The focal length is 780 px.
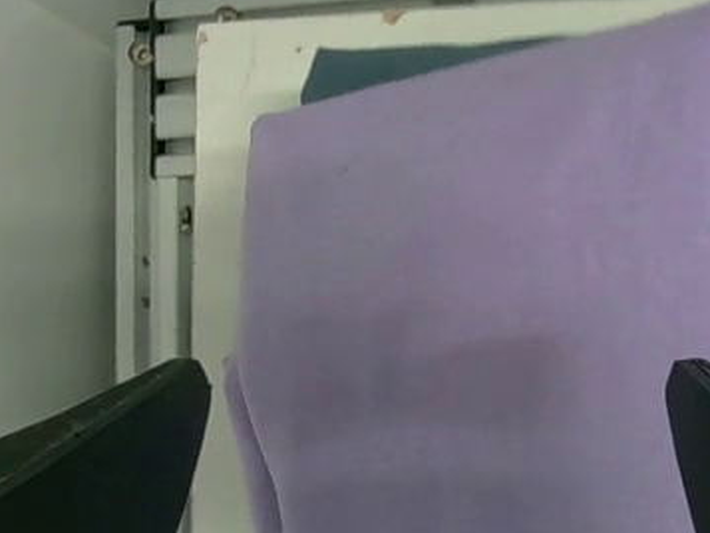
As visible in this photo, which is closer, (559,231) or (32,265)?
(559,231)

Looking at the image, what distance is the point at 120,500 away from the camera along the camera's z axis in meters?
0.120

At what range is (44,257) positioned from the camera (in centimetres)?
44.0

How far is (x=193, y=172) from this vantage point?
1.239 feet

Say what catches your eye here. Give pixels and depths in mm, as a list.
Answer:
- lavender t-shirt (659, 303): 218 mm

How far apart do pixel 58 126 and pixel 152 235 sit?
0.113 m

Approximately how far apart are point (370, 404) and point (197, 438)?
0.302ft

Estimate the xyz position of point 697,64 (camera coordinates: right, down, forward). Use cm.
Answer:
(10.2, -6.1, 22.1)

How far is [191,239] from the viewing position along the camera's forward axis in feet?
1.238

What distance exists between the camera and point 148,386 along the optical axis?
13.2 centimetres

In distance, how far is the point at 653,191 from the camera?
0.727 feet

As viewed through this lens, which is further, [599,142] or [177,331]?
[177,331]

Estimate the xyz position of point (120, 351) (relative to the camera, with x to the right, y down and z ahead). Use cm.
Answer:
(-11.2, 4.0, 38.9)

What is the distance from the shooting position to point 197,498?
1.143ft

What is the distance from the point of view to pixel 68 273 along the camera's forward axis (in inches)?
18.02

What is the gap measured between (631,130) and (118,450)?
0.172m

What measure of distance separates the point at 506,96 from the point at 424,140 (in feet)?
0.094

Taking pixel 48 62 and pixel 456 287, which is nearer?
pixel 456 287
